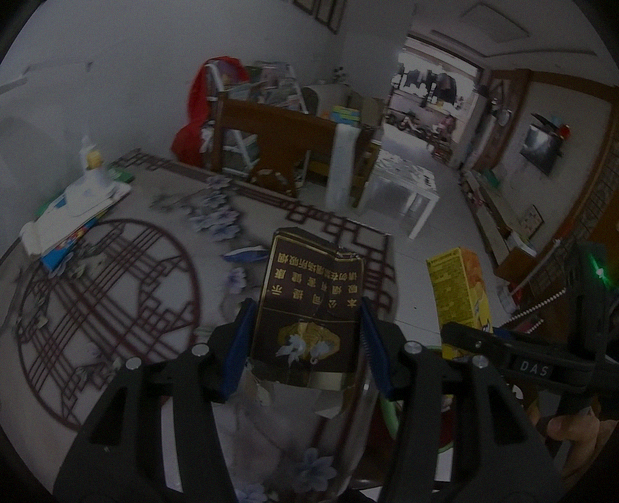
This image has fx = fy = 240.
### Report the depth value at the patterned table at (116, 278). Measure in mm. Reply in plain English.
Somewhere near 310mm.

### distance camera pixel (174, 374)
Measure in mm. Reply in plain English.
It's about 60mm away.

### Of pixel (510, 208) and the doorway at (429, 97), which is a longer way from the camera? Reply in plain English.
The doorway at (429, 97) lies farther out.

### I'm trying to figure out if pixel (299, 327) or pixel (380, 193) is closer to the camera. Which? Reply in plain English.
Pretty sure it's pixel (299, 327).

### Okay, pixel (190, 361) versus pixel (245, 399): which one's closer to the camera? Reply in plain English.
Pixel (190, 361).

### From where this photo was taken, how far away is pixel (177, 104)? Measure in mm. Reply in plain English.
That's 753mm.

